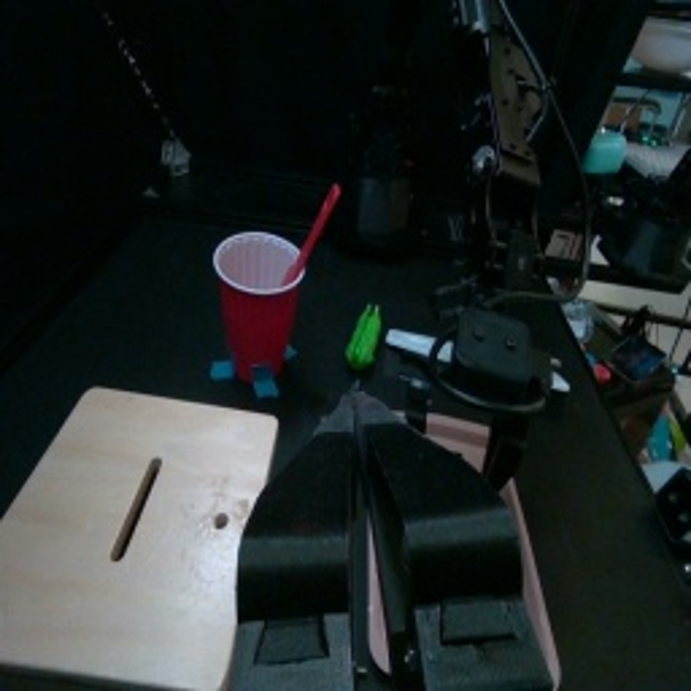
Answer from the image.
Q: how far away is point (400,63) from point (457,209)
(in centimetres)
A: Approximately 28.9 centimetres.
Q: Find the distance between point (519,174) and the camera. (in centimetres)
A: Roughly 37.0 centimetres.
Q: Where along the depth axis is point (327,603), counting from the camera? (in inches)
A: It's about 2.7 inches away.
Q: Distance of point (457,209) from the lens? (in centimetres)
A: 86.4 centimetres.
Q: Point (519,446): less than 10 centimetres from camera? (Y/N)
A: N.
